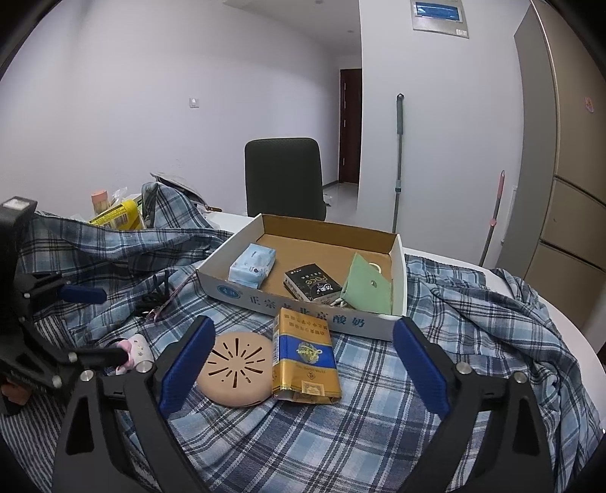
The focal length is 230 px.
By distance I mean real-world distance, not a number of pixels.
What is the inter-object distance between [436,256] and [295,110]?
9.411ft

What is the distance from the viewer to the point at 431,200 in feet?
3.75

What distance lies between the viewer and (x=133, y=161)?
1.20 metres

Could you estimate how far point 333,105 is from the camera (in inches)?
131.58

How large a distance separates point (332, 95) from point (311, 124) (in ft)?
2.97

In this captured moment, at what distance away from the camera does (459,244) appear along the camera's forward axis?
1.14 metres

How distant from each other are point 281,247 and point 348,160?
3982mm

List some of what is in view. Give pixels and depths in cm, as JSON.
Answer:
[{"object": "dark chair", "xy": [284, 178], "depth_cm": 104.5}, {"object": "green pouch", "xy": [364, 290], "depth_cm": 24.4}, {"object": "disc", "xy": [236, 369], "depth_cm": 17.9}, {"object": "cardboard box", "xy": [303, 304], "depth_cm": 22.7}, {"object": "blue tissue pack", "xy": [251, 268], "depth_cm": 28.8}, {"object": "black packet", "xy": [312, 287], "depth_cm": 26.8}]

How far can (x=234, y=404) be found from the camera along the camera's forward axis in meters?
0.15

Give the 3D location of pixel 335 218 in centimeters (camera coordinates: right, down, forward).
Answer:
(39.8, -41.6, 271.7)

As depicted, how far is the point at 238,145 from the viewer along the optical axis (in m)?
2.02

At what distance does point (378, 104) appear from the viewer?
1067 mm

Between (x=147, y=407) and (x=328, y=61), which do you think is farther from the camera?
(x=328, y=61)

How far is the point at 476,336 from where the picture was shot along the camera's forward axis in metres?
0.21

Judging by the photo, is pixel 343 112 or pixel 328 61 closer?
pixel 328 61

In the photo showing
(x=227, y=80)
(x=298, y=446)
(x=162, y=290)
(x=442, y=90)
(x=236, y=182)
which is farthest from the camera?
(x=236, y=182)

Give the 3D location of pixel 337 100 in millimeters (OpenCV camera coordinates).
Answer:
(613, -2662, 3392)

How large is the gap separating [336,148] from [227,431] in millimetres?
4245
